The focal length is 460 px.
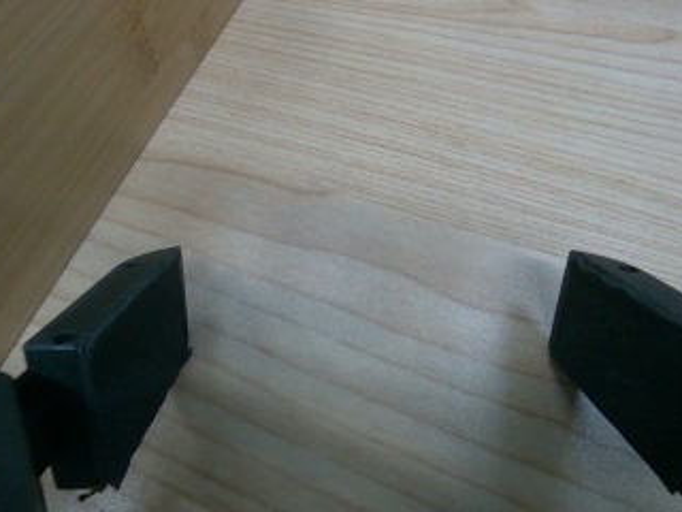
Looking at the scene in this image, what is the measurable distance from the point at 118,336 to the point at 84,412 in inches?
0.43

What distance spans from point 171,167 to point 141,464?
7.5cm

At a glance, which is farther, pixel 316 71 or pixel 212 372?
pixel 316 71

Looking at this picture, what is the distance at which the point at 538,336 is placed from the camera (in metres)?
0.106

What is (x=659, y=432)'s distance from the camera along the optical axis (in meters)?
0.069

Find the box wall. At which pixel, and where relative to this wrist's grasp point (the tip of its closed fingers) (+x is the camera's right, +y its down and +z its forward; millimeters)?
(1, 129), offset (-66, -30, -31)

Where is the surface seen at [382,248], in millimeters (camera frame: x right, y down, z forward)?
(10, -2, 115)

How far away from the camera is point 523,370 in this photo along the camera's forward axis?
0.102m

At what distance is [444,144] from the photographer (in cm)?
13.0

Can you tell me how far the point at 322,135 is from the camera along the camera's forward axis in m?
0.131

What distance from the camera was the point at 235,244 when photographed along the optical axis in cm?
11.5

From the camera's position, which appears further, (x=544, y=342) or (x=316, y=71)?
(x=316, y=71)

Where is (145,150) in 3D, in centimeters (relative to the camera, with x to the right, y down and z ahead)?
(-5.5, -3.0, 12.7)

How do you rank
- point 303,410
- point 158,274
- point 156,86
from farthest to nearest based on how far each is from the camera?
1. point 156,86
2. point 303,410
3. point 158,274

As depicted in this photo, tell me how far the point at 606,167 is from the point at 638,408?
3.01 inches

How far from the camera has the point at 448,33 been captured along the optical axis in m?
0.151

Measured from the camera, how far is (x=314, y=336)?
10.5 cm
